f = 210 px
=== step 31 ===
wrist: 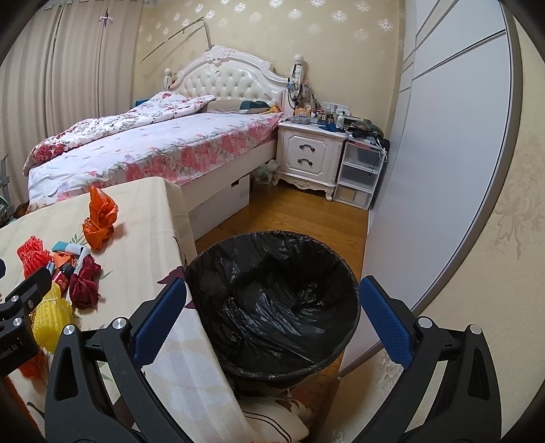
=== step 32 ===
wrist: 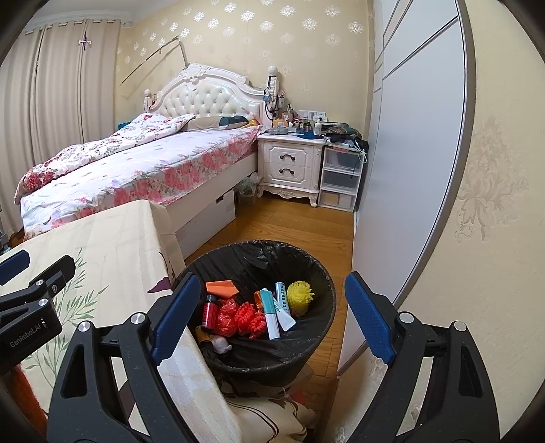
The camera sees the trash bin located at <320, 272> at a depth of 35.6 cm.
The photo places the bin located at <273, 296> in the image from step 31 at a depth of 36.8 cm.
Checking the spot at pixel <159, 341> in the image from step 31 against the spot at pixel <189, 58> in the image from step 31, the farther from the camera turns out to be the spot at pixel <189, 58> in the image from step 31.
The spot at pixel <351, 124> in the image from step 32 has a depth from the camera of 169.9 cm.
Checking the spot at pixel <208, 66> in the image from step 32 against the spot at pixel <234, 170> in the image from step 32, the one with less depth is the spot at pixel <234, 170> in the image from step 32.
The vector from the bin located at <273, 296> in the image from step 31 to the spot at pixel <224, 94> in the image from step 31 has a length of 219.1 cm.
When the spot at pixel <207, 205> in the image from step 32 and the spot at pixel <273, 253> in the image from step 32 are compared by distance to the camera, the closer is the spot at pixel <273, 253> in the image from step 32.
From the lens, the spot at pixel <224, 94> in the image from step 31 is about 190.7 cm away.
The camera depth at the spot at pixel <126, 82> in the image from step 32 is 204.6 cm.
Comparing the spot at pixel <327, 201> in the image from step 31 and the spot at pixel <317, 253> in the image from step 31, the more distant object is the spot at pixel <327, 201> in the image from step 31.
